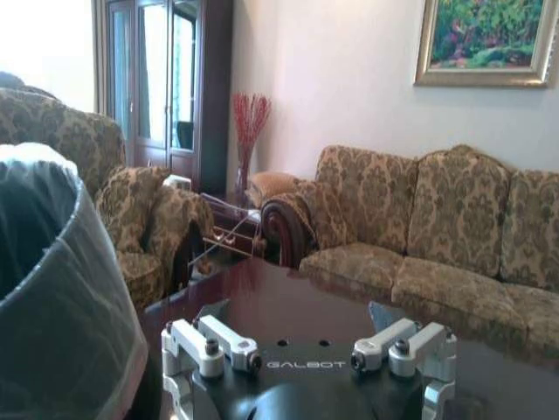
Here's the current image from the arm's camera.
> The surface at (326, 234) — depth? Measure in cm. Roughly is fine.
178 centimeters
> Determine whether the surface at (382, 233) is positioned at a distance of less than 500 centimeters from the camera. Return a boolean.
true
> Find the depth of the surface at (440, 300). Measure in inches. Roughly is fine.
52 inches
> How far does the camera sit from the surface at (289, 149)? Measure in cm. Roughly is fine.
270 centimeters
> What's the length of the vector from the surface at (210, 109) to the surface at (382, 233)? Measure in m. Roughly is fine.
1.80 meters
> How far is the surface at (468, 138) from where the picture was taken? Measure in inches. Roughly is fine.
79 inches
